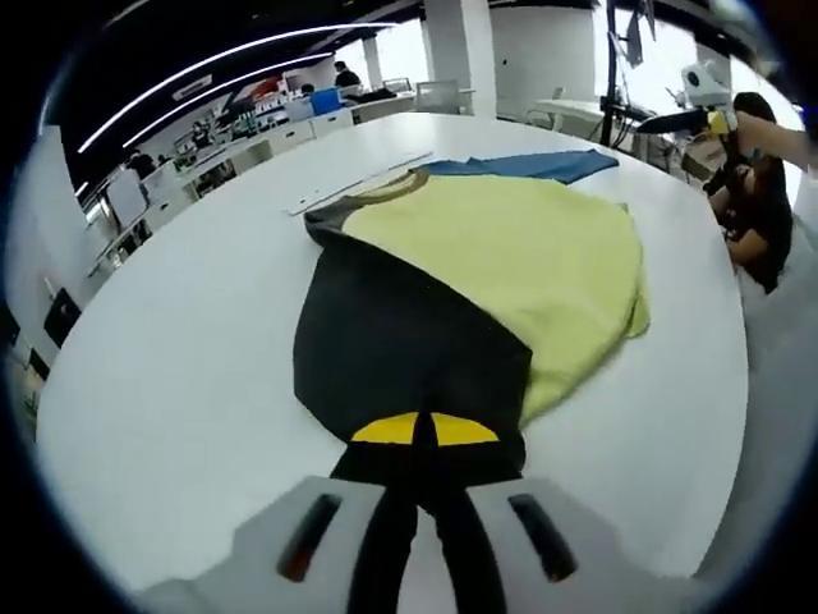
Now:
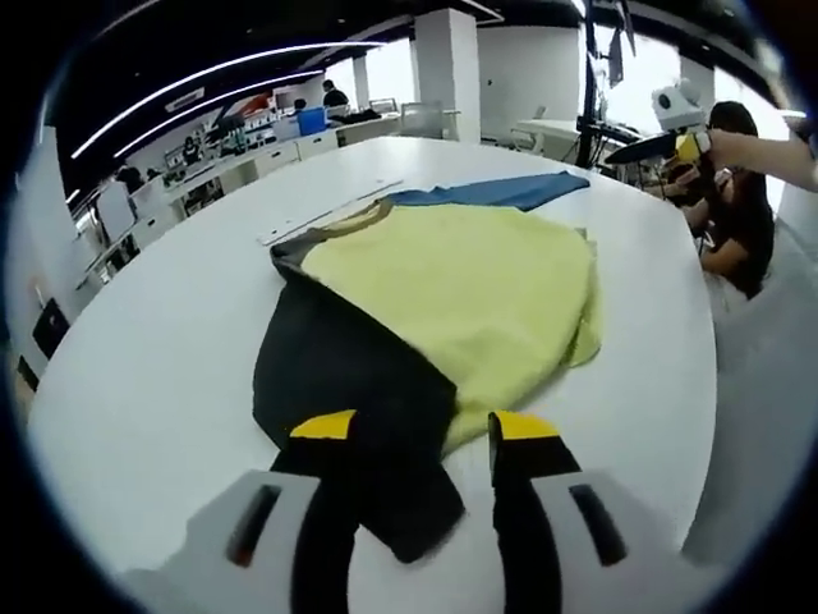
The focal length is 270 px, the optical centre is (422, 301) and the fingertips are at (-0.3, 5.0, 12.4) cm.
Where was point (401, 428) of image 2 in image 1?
[477, 399]
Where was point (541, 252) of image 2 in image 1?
[588, 225]
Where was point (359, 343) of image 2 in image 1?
[419, 308]
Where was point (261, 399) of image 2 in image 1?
[305, 375]
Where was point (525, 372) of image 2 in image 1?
[593, 342]
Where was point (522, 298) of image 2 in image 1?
[578, 268]
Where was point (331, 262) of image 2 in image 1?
[374, 227]
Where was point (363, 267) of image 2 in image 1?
[409, 233]
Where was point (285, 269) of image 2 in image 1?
[325, 233]
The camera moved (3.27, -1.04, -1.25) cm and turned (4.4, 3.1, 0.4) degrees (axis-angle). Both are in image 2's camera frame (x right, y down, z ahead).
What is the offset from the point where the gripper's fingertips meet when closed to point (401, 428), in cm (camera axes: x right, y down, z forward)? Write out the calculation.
Match in image 1: (477, 399)
Lens distortion: too large to triangulate
Estimated depth ≈ 13.6 cm
Right of the camera ≈ -1.1 cm
Down from the camera ≈ 7.0 cm
Offset = (right, down, depth) − fingertips = (-1.1, 7.0, 13.6) − (-0.3, 5.0, 12.4) = (-0.8, 2.0, 1.2) cm
Would closing now pinch that exact spot? no
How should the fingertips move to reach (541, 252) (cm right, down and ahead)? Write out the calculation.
Match in image 1: (588, 225)
Lens distortion: too large to triangulate
Estimated depth ≈ 25.0 cm
Right of the camera ≈ 12.0 cm
Down from the camera ≈ -4.9 cm
Offset = (right, down, depth) − fingertips = (12.0, -4.9, 25.0) − (-0.3, 5.0, 12.4) = (12.3, -9.9, 12.6) cm
Would closing now pinch that exact spot? no
